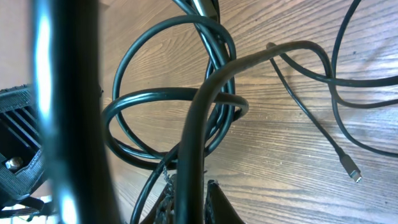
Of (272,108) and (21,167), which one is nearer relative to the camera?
(21,167)

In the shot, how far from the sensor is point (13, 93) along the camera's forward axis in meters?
0.117

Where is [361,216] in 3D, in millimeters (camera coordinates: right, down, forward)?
(182, 117, 231)

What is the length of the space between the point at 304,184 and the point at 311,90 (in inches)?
4.86

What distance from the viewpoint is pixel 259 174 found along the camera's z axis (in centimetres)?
32.6

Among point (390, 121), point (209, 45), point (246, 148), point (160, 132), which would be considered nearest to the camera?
point (209, 45)

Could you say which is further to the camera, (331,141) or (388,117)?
(331,141)

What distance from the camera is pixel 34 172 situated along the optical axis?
128 millimetres

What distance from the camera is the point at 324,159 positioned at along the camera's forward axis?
0.258 m

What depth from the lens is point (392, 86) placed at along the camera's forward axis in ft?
0.696

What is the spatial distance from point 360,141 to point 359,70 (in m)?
0.080

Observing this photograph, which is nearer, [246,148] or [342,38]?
[342,38]

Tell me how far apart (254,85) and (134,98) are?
25.7cm

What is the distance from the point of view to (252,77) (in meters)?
0.337

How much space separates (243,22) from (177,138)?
0.280m

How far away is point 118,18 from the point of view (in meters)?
0.764

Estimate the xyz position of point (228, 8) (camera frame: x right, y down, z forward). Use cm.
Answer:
(5.4, -18.8, 37.5)

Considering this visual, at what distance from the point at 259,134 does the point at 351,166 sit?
0.404ft

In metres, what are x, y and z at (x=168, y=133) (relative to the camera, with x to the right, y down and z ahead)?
(-0.075, 0.051, 0.512)

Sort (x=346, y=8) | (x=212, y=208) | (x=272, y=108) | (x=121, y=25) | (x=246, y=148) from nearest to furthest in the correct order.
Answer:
(x=212, y=208) → (x=346, y=8) → (x=272, y=108) → (x=246, y=148) → (x=121, y=25)

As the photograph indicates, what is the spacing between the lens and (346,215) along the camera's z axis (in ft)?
0.792

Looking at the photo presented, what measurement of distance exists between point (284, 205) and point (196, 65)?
300 millimetres

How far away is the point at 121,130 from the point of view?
684 mm
